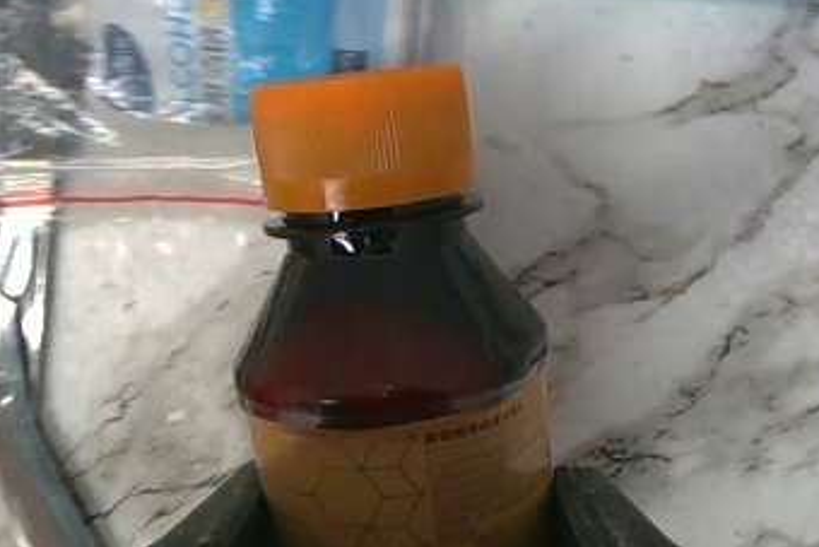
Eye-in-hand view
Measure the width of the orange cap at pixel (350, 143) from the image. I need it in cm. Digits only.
1.6
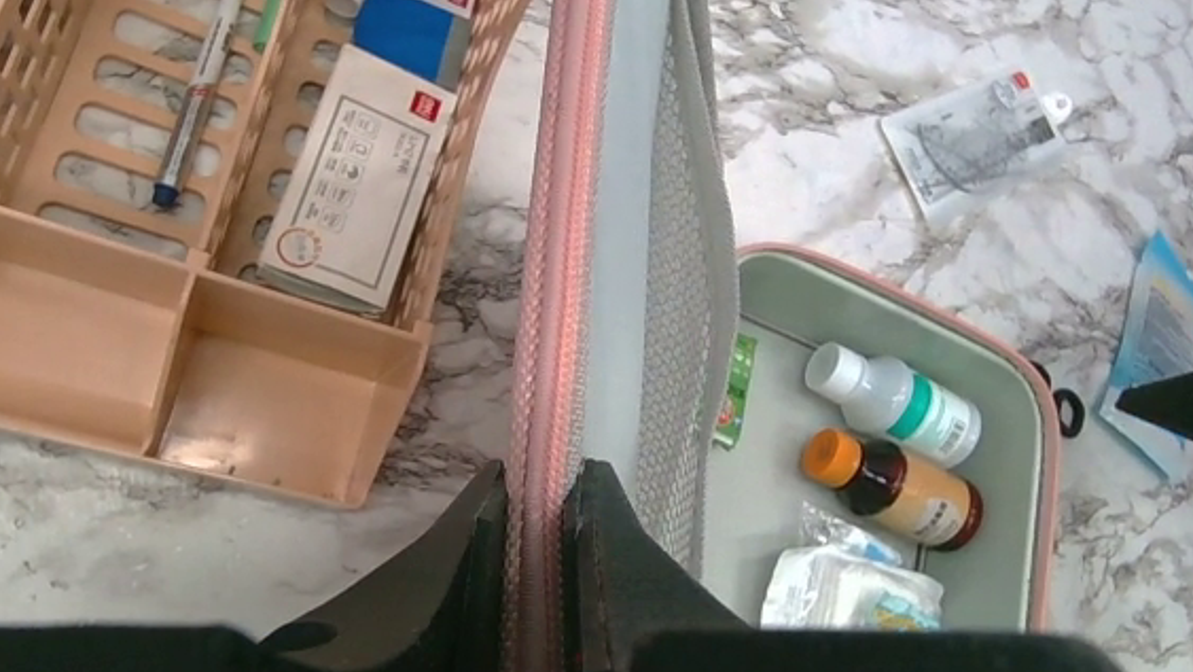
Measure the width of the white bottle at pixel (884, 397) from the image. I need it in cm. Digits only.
4.1
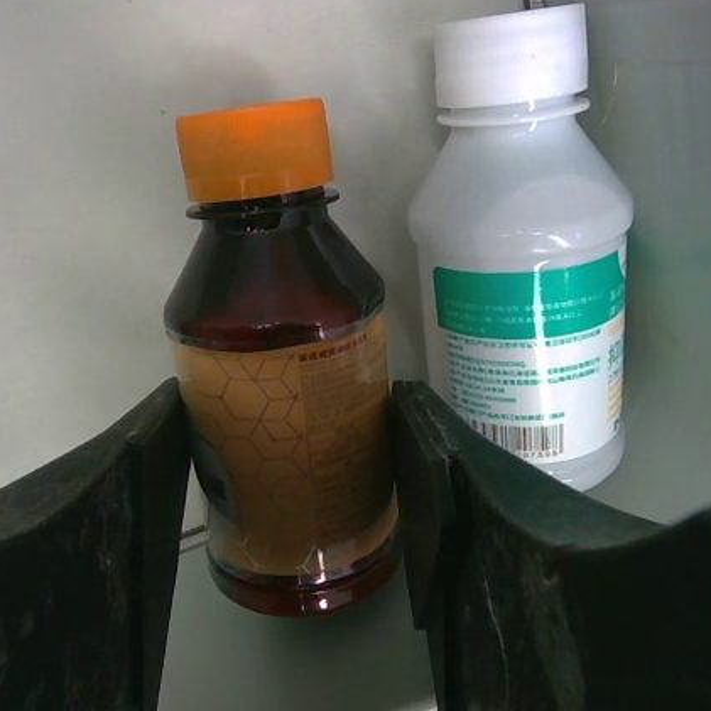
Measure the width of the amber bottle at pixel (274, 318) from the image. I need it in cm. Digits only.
3.9
